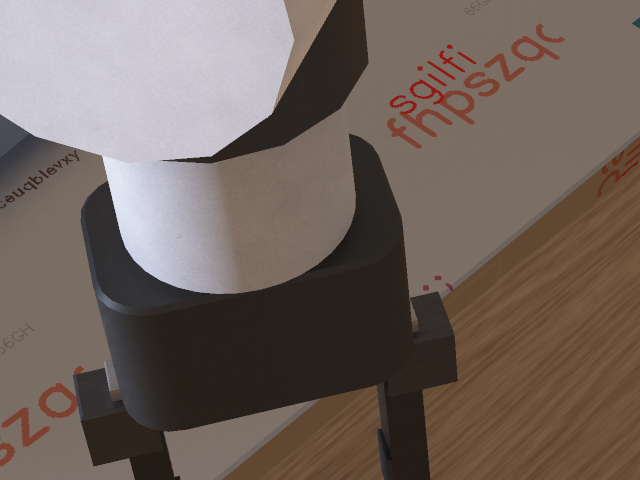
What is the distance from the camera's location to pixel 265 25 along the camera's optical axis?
1.321 feet

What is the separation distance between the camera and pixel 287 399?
0.554 metres

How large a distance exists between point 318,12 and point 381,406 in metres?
0.219

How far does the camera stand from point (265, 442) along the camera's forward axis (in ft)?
3.146

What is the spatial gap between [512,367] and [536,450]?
0.108 m

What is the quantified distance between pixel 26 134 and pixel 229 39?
2.304 feet

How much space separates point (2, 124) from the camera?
107.1cm

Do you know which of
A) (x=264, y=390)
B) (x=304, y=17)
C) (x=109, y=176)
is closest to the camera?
(x=304, y=17)

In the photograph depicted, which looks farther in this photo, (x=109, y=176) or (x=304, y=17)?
(x=109, y=176)

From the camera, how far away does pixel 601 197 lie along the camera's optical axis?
7.192 ft

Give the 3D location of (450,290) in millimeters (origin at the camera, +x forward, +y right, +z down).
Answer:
(1027, 70, 27)

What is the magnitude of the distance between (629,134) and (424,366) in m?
0.547

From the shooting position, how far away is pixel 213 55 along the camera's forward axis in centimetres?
41.5

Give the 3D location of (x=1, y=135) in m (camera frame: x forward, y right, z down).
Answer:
(1.075, -0.179, -0.059)

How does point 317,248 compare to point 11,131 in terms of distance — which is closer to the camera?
point 317,248

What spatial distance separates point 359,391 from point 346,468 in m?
0.941

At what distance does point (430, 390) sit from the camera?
2005 millimetres

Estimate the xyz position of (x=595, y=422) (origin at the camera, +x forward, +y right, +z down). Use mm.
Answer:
(1981, 285, 189)

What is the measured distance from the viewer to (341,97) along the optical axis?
1.574ft

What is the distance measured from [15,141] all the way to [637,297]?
1.138 metres

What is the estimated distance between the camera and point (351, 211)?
529mm

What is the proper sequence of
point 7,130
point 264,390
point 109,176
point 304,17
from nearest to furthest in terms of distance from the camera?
point 304,17, point 109,176, point 264,390, point 7,130
